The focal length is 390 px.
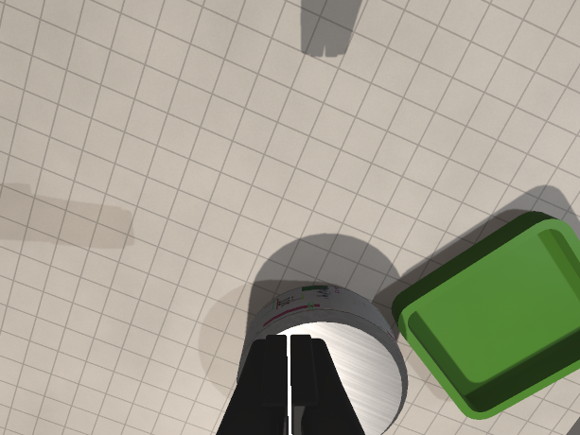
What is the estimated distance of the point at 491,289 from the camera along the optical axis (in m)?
0.210

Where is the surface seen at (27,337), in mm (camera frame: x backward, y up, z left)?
(-227, -69, 152)

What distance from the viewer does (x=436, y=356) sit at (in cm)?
22.2

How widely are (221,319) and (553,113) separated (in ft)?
0.653

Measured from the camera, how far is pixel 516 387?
0.713 ft

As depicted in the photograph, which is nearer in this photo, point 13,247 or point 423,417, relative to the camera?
point 13,247

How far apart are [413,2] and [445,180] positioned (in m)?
0.084

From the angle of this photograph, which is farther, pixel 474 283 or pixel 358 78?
pixel 474 283

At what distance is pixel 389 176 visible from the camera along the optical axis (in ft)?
0.650

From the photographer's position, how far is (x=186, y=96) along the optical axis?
18.9 cm

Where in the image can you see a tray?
[502, 315]

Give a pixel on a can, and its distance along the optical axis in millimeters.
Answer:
(348, 345), 184 millimeters

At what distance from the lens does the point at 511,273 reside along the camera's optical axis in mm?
208

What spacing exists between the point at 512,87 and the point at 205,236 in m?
0.167

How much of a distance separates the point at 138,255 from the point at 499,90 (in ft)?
0.654

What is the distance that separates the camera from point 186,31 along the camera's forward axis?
0.182 meters

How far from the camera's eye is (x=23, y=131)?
0.641 feet

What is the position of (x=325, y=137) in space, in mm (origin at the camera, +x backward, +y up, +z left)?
(-193, 39, -18)

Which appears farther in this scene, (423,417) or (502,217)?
(423,417)
